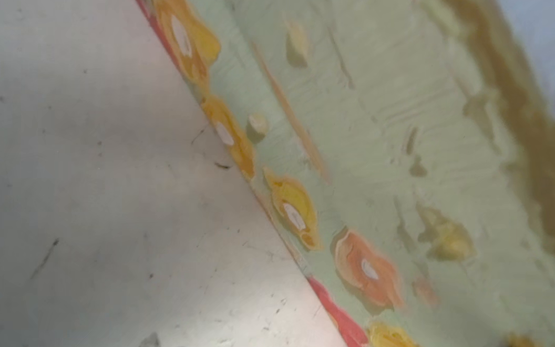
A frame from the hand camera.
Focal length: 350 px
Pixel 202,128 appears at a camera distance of 16.4 cm.
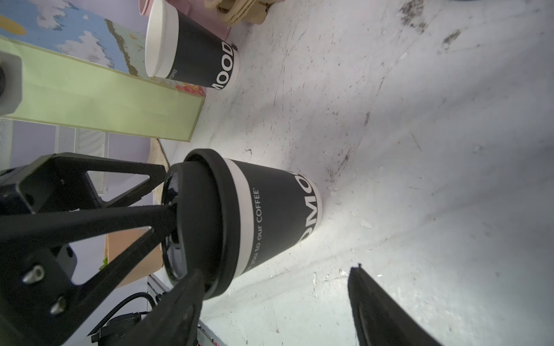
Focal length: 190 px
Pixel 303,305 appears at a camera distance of 19.9 cm.
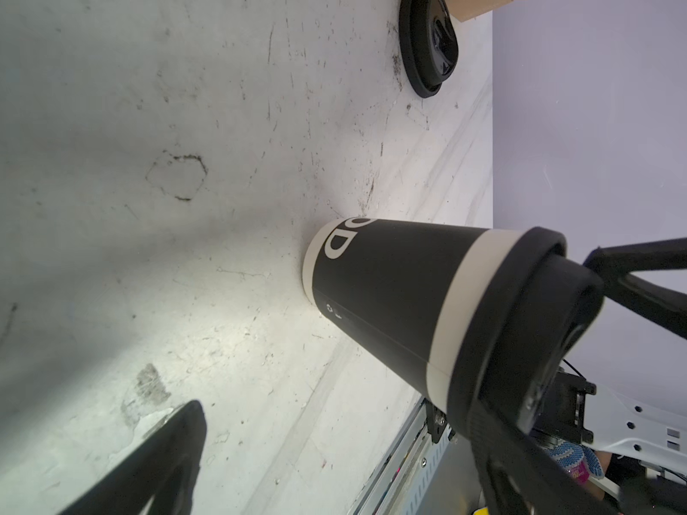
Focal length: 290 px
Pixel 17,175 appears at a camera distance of 8.9 cm.
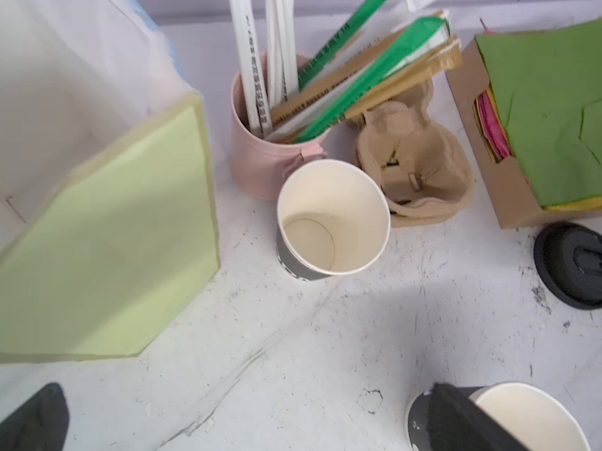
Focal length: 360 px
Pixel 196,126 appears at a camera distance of 12.6 cm.
